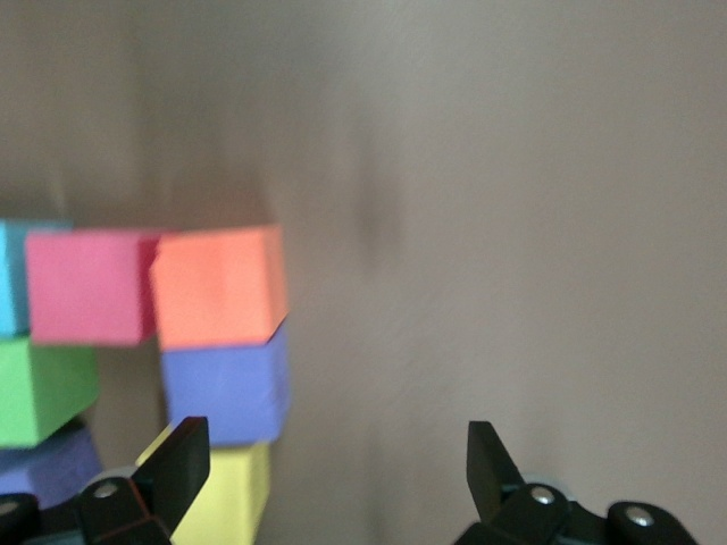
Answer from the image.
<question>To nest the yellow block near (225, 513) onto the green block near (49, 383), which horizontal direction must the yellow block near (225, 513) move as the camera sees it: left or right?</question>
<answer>left</answer>
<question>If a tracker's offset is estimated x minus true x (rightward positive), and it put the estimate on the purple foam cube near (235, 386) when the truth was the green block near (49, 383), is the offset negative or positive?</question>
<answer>positive</answer>
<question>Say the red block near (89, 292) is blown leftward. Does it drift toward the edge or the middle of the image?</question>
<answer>the edge</answer>
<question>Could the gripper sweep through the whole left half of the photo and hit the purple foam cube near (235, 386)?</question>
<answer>yes</answer>
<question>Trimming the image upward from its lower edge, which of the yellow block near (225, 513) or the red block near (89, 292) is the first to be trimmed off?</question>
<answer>the yellow block</answer>
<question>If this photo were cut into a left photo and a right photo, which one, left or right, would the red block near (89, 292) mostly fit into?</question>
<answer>left</answer>
